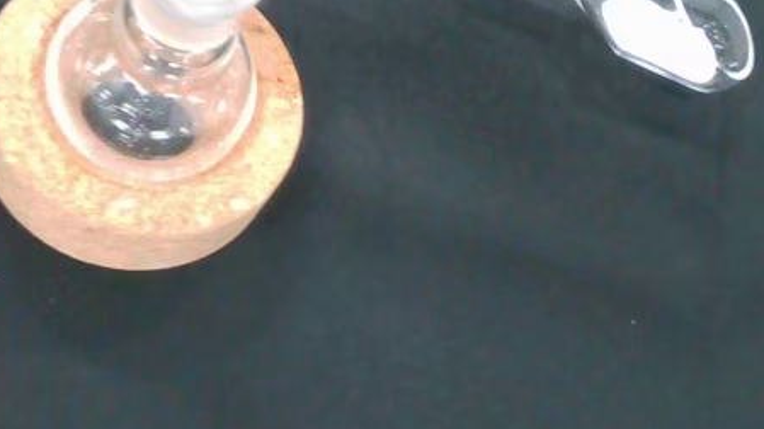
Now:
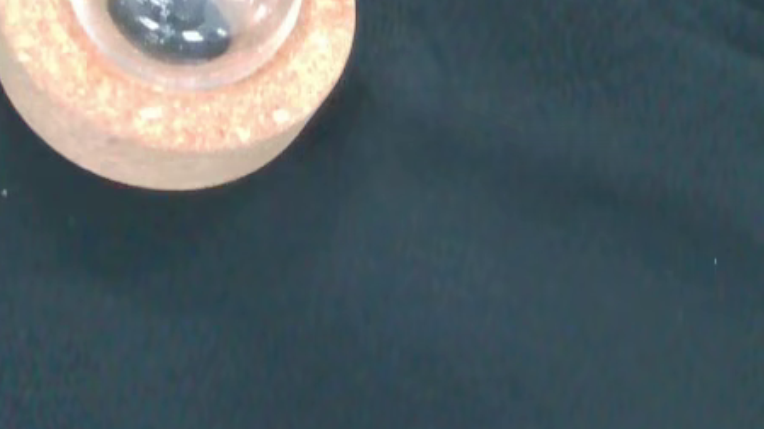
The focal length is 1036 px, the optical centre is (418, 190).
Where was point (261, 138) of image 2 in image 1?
[220, 224]
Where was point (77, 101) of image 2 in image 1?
[58, 196]
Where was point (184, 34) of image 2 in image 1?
[152, 134]
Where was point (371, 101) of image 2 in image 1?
[320, 185]
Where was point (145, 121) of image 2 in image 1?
[117, 211]
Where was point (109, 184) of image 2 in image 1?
[85, 267]
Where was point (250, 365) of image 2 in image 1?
[213, 426]
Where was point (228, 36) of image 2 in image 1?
[191, 134]
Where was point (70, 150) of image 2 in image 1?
[51, 238]
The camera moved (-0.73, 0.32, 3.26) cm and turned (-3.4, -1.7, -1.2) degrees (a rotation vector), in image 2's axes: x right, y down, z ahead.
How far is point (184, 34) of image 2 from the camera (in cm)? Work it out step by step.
In image 1: (152, 134)
Lens distortion: small
With the camera's turn undone = (152, 134) rotated by (3.4, 1.7, 1.2) degrees = (185, 67)
Shift in y = 67 − 34 = 33 px
Pixels from centre = 67 − 190 = -123 px
Depth = (focal length × move down − pixels from centre × move ahead) / shift = (1036 × 0.32 − (-123) × 3.26) / 33 = (331.52 − (-400.98)) / 33 = 732.5 / 33 = 22.2 cm
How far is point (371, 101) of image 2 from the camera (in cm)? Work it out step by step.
In image 1: (320, 185)
Lens distortion: small
With the camera's turn undone = (320, 185) rotated by (3.4, 1.7, 1.2) degrees = (352, 122)
Shift in y = 122 − 101 = 21 px
Pixels from centre = 122 − 190 = -68 px
Depth = (focal length × move down − pixels from centre × move ahead) / shift = (1036 × 0.32 − (-68) × 3.26) / 21 = (331.52 − (-221.68)) / 21 = 553.2 / 21 = 26.3 cm
